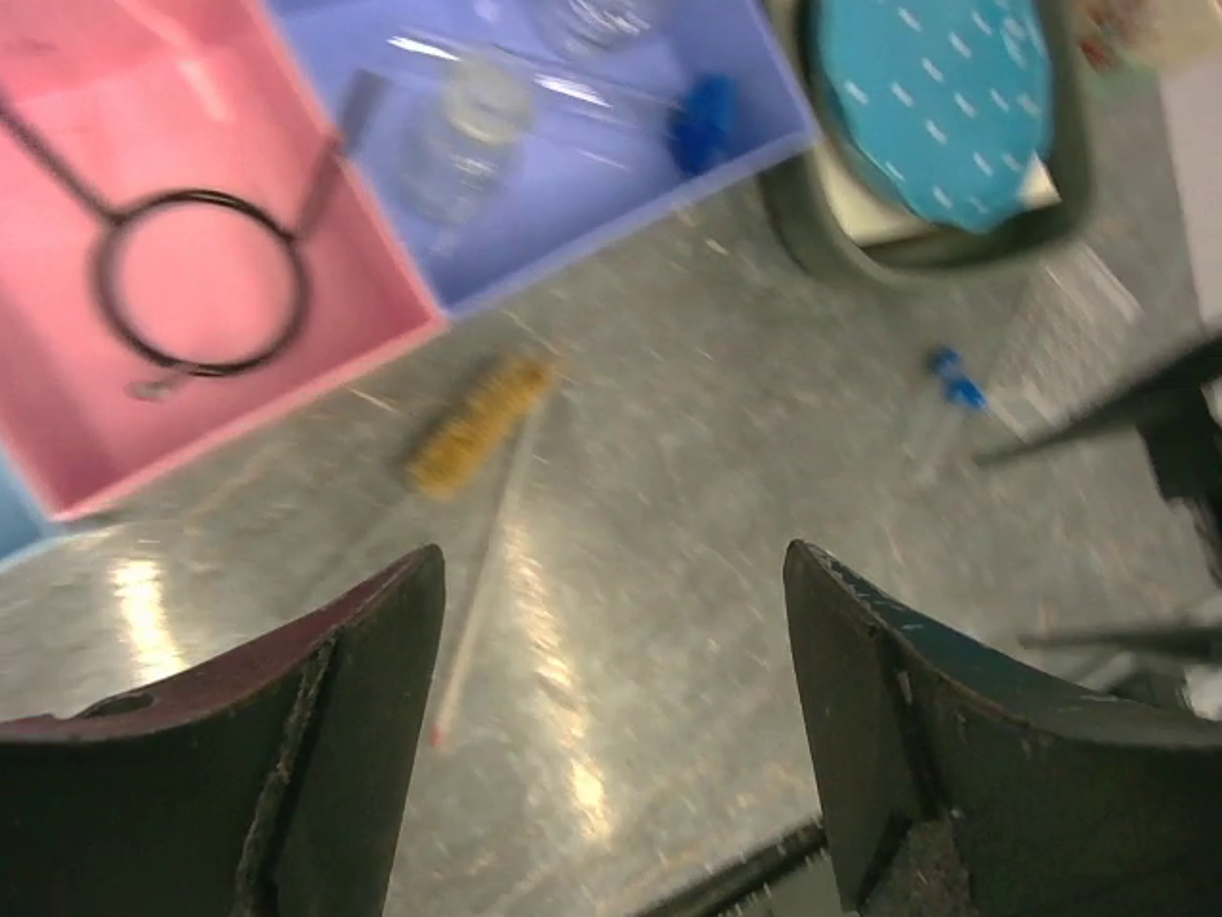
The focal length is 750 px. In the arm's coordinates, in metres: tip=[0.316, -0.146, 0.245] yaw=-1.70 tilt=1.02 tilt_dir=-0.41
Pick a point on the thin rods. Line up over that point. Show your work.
Thin rods: pixel (491, 568)
Where the gripper would land: (420, 536)
Error right in the image ≈ 0.035 m
Error up in the image ≈ -0.017 m
Image right, in the arm's axes = (cos(yaw), sin(yaw)) = (cos(-1.70), sin(-1.70)) = (-0.129, -0.992)
Image up, in the arm's axes = (-sin(yaw), cos(yaw)) = (0.992, -0.129)
Move = error right × image right + error up × image up = 0.035 × (-0.129, -0.992) + (-0.017) × (0.992, -0.129) = (-0.021, -0.033) m
New position = tip + move = (0.316, -0.146) + (-0.021, -0.033) = (0.295, -0.179) m
Distance to move = √((-0.021)² + (-0.033)²) = 0.039 m
Lined up before the move (within 0.02 m)? 0.039 ≥ 0.02, so no
